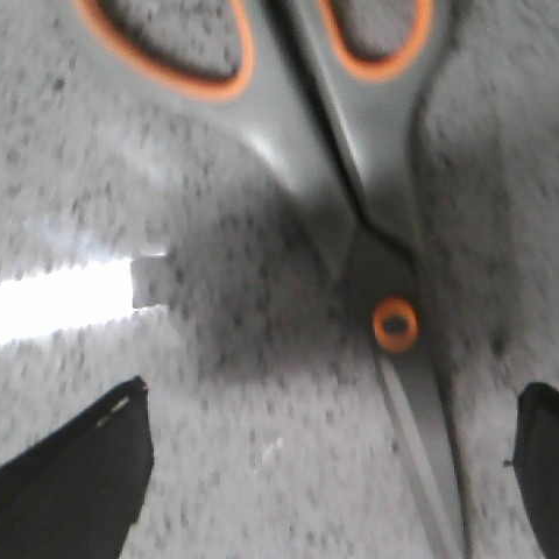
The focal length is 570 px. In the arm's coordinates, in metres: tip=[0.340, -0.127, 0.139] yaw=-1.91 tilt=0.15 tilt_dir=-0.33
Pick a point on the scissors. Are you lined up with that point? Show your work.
Scissors: at (344, 171)
Spot straight below the gripper: (343, 362)
Offset right in the picture ≈ 0.002 m
Offset up in the picture ≈ 0.049 m
Picture right, in the arm's axes = (cos(yaw), sin(yaw)) = (cos(-1.91), sin(-1.91)) = (-0.333, -0.943)
Picture up, in the arm's axes = (-sin(yaw), cos(yaw)) = (0.943, -0.333)
Move = offset right × picture right + offset up × picture up = 0.002 × (-0.333, -0.943) + 0.049 × (0.943, -0.333) = (0.046, -0.018) m
Target = tip + move = (0.340, -0.127) + (0.046, -0.018) = (0.386, -0.145) m
Length of the move = √(0.046² + (-0.018)²) = 0.049 m
Lined up (within 0.02 m)? 0.049 ≥ 0.02, so no
